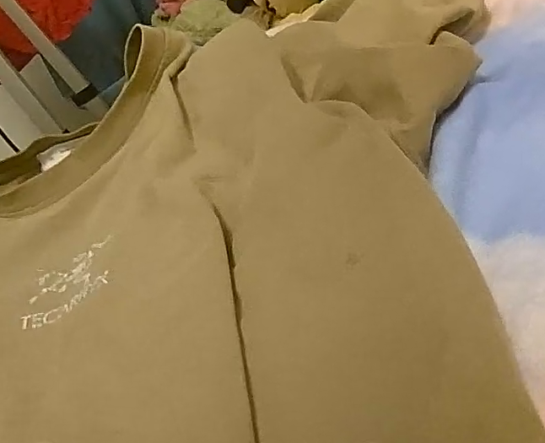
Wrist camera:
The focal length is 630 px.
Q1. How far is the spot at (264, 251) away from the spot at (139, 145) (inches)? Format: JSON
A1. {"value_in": 6.4}

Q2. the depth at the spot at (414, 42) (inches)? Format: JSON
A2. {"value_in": 11.3}

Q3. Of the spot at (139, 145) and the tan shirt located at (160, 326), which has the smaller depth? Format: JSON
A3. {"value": "tan shirt located at (160, 326)"}

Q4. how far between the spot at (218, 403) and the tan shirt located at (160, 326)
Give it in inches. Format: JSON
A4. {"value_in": 2.4}

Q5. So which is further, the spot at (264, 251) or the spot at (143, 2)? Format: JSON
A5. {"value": "spot at (143, 2)"}

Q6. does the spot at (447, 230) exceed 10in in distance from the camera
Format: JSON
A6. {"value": false}

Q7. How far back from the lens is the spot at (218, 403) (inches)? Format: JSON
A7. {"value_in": 8.3}

